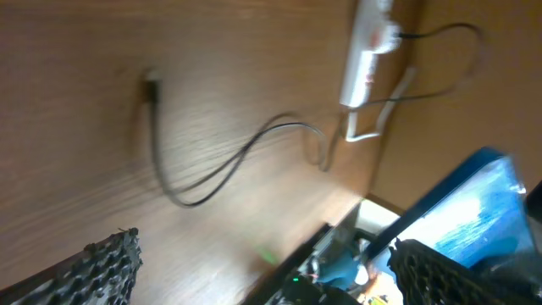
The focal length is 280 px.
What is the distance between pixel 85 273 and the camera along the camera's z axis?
0.073 meters

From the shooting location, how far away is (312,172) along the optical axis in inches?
21.07

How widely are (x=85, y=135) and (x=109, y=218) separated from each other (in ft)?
0.260

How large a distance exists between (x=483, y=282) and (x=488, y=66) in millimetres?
825

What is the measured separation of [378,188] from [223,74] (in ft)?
2.783

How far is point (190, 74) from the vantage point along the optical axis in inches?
9.82

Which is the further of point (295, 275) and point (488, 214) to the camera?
point (295, 275)

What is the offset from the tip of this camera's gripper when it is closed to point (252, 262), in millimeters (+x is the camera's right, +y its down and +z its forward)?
(-32, 155, 381)

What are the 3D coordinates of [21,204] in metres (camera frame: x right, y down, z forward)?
(-0.169, 0.035, 0.185)

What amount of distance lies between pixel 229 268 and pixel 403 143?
2.316ft

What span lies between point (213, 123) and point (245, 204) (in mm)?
149

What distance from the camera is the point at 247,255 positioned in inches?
17.88

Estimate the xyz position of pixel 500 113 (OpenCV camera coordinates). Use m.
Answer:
(0.581, -0.099, 0.689)

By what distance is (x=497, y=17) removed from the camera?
2.119 ft

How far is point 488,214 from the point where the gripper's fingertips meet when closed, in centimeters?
12.2

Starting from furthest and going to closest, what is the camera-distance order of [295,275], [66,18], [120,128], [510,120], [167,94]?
[510,120] > [295,275] > [167,94] > [120,128] > [66,18]

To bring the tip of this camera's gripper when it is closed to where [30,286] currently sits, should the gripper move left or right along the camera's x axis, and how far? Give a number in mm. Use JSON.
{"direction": "left", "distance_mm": 51}

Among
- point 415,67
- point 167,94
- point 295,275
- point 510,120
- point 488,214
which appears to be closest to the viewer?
point 488,214

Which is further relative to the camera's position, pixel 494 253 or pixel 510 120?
pixel 510 120

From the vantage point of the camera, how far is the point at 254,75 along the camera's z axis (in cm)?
31.5

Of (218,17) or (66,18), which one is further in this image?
(218,17)

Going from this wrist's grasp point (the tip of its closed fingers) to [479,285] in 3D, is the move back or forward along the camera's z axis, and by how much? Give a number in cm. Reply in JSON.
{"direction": "back", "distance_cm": 3.1}

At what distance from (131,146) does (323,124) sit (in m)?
0.346

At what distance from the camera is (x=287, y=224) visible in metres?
0.534

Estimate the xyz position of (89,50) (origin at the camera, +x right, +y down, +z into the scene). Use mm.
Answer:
(-123, -69, 183)

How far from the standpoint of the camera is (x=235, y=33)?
0.273 meters

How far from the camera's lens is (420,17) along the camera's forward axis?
731mm
